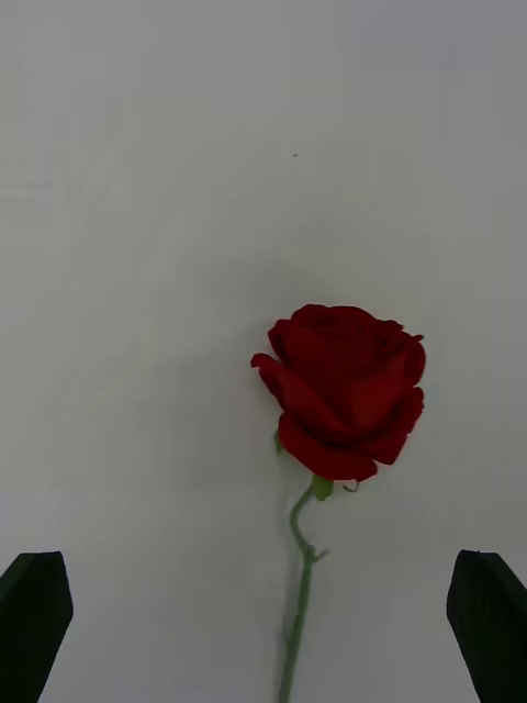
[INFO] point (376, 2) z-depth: 24 centimetres
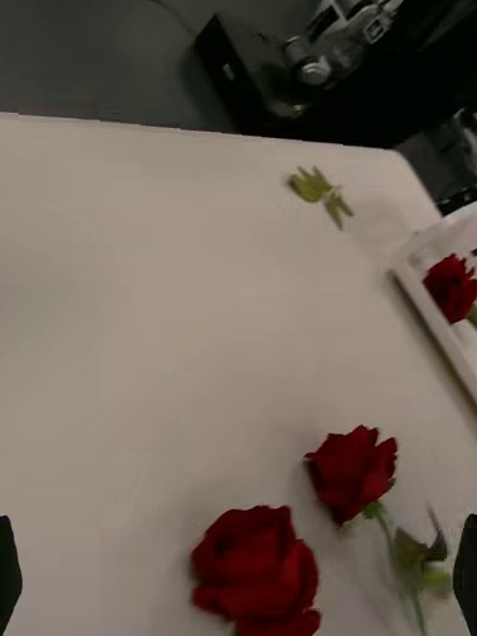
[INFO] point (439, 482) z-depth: 62 centimetres
